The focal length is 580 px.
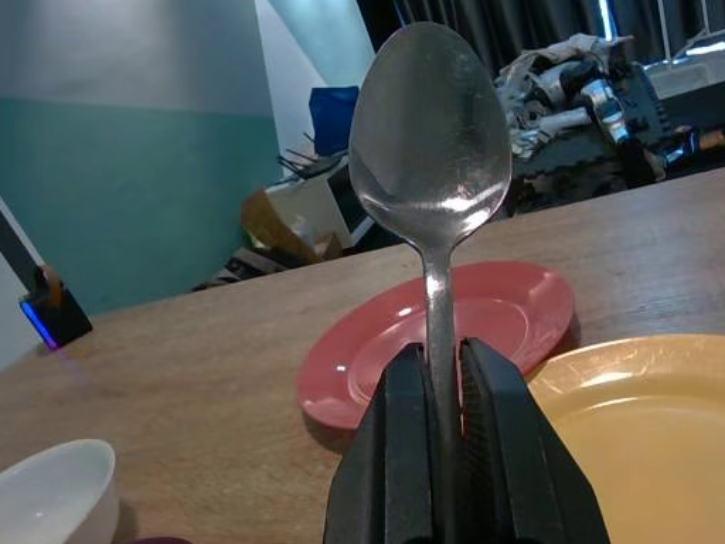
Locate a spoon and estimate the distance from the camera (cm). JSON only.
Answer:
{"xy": [431, 136], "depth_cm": 13.8}

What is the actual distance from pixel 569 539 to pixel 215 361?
20.54 inches

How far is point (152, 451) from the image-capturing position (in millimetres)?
449

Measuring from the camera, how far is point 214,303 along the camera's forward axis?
0.731m

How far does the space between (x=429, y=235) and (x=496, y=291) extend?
0.301 m

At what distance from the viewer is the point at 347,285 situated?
23.64 inches

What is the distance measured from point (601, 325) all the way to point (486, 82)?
25.6 cm

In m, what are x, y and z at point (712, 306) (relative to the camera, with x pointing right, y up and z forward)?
(0.201, -0.020, 0.328)

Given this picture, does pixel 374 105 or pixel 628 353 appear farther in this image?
pixel 628 353

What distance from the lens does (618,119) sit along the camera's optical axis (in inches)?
57.16

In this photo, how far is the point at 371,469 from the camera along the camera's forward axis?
0.244 ft

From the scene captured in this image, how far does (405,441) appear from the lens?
7.7 centimetres

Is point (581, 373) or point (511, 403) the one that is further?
point (581, 373)

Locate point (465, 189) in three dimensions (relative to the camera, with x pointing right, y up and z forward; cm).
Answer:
(2.4, 1.9, 13.4)

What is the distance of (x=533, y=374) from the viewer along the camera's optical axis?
1.021 ft

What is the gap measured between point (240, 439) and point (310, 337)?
132mm

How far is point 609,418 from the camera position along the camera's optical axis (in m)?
0.276

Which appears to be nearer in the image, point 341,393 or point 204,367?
point 341,393
